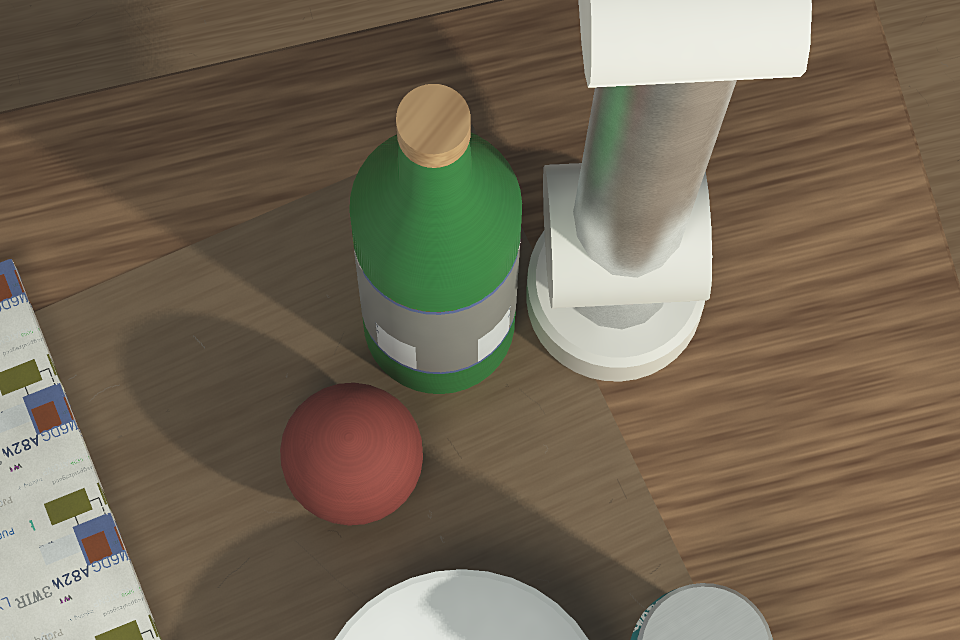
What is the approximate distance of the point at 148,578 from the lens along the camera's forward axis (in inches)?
56.10

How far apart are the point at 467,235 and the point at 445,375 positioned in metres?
0.179

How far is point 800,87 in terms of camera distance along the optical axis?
1.496 metres

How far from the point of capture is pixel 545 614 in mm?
1383

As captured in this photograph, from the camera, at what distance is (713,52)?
3.187 feet

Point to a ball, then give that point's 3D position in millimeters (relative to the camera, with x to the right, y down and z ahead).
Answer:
(351, 454), at (-60, 63, 1372)

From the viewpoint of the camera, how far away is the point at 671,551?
143.0 cm

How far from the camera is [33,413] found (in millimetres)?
1421

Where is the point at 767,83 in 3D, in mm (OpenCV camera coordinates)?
(148, -121, 1497)

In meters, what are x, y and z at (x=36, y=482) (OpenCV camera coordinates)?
(-0.215, 0.079, 1.412)

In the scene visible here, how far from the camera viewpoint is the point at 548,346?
144.4 cm

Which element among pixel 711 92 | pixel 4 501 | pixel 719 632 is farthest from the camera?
pixel 4 501

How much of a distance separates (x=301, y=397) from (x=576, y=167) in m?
0.200

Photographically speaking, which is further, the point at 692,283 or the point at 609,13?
the point at 692,283

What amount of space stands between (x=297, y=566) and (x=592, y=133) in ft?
1.154

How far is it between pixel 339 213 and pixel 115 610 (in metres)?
0.233

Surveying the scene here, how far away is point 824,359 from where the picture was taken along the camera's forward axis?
1.457 m

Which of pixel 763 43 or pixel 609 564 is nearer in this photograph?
pixel 763 43
